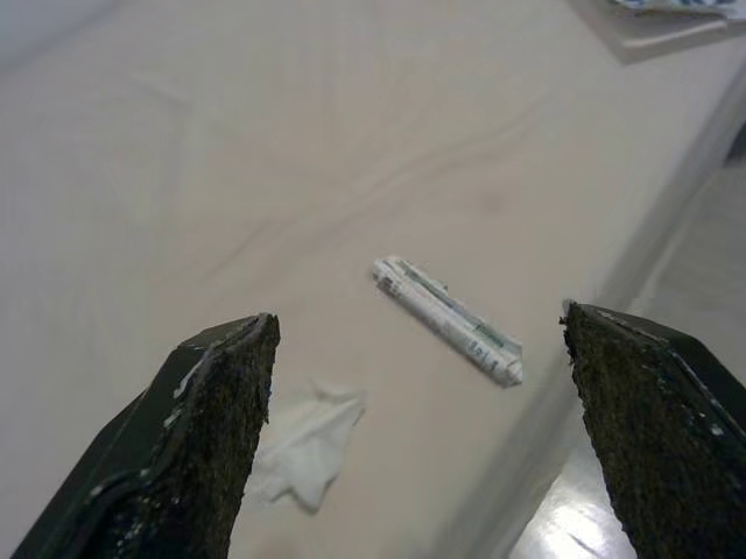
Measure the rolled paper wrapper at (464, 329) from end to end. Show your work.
Actual size ≈ 15.4 cm
Edge pixels: (374, 261), (522, 374)
Apparent size = √((522 - 374)² + (374 - 261)²) = 186 px
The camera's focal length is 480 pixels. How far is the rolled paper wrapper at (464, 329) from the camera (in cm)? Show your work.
Depth = focal length × actual size / apparent size = 480 × 15.4 / 186 = 39.7 cm
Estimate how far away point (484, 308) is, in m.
0.38
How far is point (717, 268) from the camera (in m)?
0.87
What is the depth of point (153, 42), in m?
0.83
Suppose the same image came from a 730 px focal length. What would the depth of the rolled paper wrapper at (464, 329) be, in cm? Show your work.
Depth = focal length × actual size / apparent size = 730 × 15.4 / 186 = 60.4 cm
